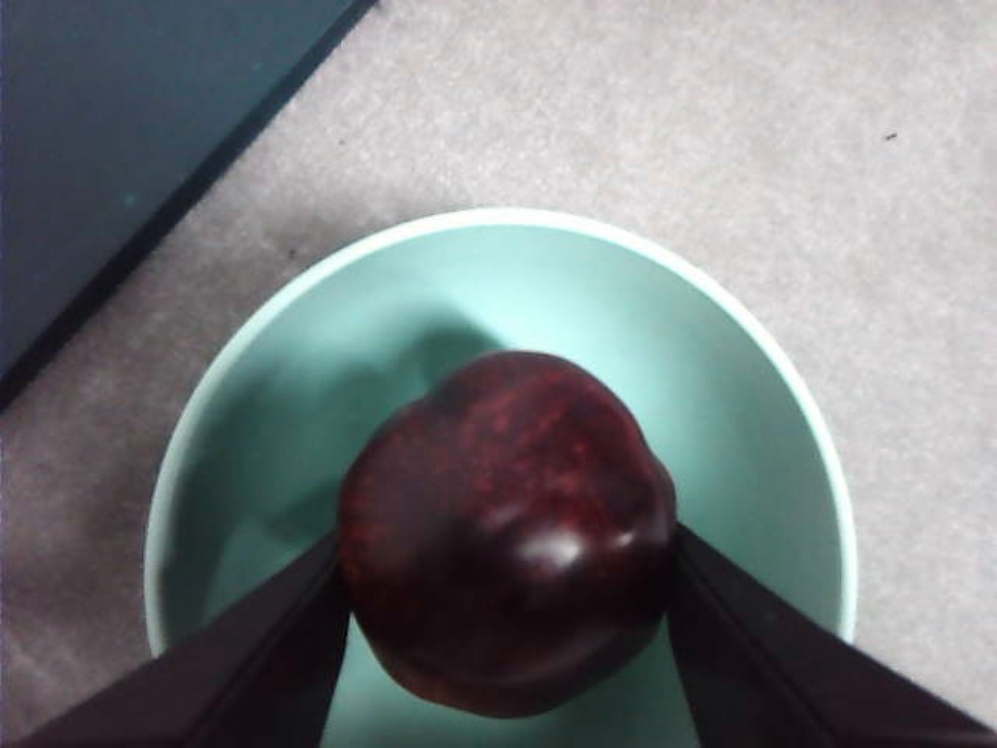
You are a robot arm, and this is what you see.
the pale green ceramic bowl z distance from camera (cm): 15.2
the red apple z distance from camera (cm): 8.9
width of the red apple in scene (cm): 4.8
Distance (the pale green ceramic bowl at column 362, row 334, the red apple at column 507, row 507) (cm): 7.5
